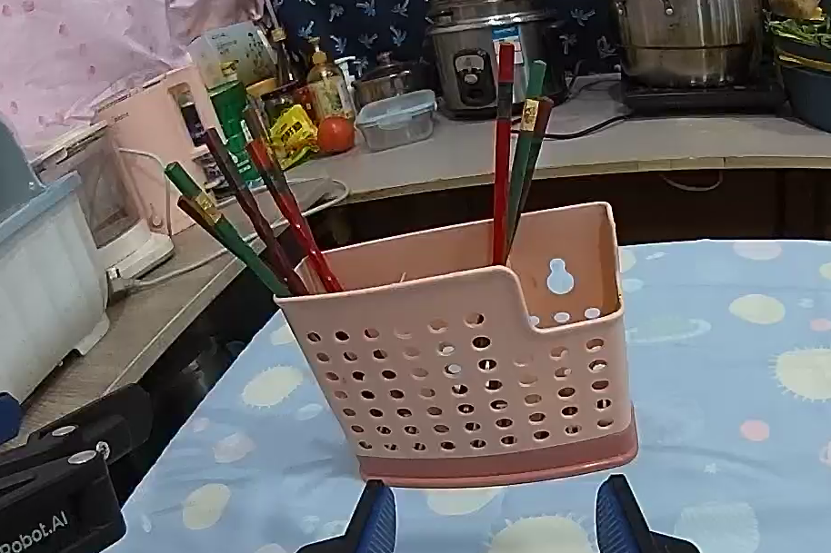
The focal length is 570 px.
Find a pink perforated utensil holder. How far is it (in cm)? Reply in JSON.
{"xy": [458, 370], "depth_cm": 30.3}
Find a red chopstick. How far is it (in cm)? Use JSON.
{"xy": [504, 59], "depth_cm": 24.9}
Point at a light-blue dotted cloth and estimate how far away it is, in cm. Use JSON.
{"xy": [822, 436], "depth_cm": 31.1}
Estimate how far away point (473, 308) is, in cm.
27.7
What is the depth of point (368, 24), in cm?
118.2
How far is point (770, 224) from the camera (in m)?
0.815
